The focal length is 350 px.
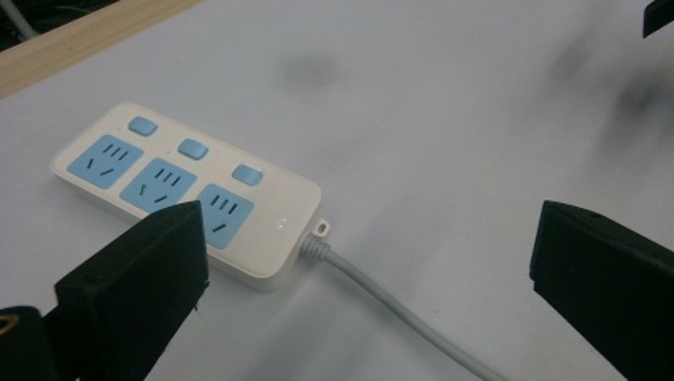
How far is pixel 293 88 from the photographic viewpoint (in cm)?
30.6

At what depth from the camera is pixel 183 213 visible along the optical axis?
0.258ft

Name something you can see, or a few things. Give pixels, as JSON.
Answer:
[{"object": "power strip", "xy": [186, 194]}, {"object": "cable", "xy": [382, 299]}]

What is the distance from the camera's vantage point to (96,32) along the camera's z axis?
36.0 cm

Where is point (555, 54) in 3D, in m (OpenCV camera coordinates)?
(0.227, -0.142, 0.356)

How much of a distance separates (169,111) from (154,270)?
25.1cm

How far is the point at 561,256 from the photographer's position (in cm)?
7.8

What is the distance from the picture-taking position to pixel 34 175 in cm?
24.3

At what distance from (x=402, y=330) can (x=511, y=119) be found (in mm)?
211

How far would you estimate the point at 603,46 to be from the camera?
1.209 ft

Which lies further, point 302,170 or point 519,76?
point 519,76

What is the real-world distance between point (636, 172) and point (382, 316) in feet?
0.820

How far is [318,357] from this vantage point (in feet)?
0.636

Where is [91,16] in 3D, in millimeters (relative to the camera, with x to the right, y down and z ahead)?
(-269, -191, 374)

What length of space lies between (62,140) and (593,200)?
1.345 feet

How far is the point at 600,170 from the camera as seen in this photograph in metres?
0.281

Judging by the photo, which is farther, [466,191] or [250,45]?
[250,45]

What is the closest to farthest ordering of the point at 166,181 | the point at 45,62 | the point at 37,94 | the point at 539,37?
1. the point at 166,181
2. the point at 37,94
3. the point at 45,62
4. the point at 539,37
